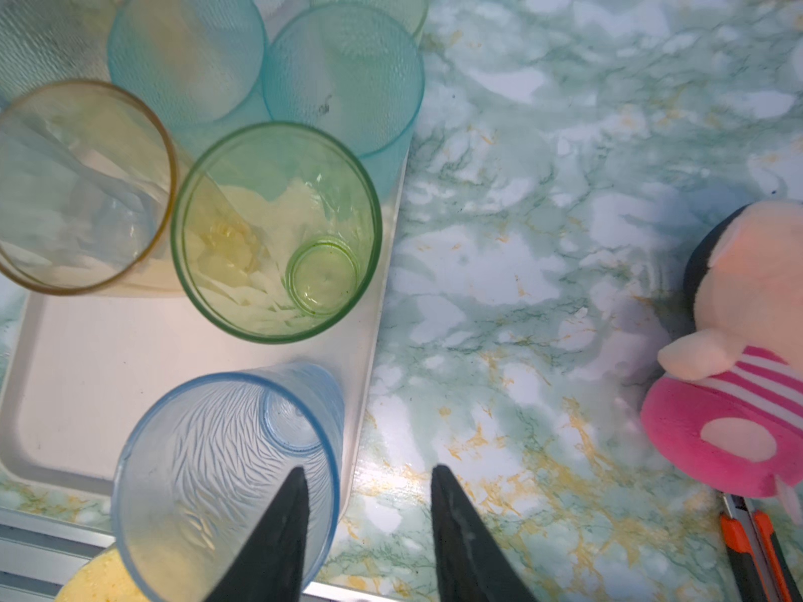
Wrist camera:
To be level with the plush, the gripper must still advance 8.4 centimeters.
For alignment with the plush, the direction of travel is right.
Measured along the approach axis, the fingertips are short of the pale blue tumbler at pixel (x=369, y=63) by 13.3 centimeters.
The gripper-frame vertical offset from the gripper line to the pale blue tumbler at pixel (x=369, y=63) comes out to 10.6 centimeters up.
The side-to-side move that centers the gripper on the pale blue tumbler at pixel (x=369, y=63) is 0.3 centimeters to the right.
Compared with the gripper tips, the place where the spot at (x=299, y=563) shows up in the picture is lower.
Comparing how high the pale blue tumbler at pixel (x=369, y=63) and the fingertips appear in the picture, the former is higher.
